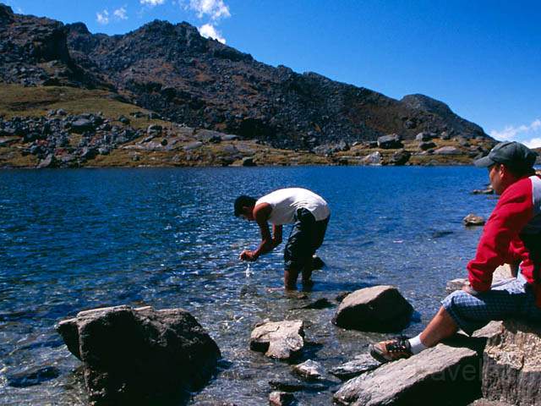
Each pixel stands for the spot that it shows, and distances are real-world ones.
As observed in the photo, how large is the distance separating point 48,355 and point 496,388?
9.63 metres

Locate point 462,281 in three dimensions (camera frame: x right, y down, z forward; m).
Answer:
(6.66, 2.71, 15.17)

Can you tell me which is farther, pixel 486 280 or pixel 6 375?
pixel 6 375

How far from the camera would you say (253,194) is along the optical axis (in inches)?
2444

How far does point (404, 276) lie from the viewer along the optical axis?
18.0 meters

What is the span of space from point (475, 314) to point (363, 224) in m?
27.3

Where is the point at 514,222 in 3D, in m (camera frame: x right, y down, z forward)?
(3.37, 0.26, 6.05)

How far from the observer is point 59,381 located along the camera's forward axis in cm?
932

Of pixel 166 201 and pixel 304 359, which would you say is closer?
pixel 304 359

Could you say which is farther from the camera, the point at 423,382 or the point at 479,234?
the point at 479,234

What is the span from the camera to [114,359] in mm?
8406

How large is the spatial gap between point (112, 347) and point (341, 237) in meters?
21.2

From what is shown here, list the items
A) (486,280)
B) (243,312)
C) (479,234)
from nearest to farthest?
(486,280), (243,312), (479,234)

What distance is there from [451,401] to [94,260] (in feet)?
60.7

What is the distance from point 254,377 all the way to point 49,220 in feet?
106

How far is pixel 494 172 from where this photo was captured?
22.7 ft

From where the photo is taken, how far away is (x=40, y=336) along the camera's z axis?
470 inches

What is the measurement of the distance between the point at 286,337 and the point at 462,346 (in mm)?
4242

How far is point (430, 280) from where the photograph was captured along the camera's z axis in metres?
17.2

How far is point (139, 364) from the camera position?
859cm

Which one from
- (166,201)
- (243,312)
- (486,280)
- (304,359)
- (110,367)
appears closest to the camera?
(486,280)

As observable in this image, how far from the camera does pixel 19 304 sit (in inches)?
578

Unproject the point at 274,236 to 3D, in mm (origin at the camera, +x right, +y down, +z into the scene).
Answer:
(131, 1131, 14906)
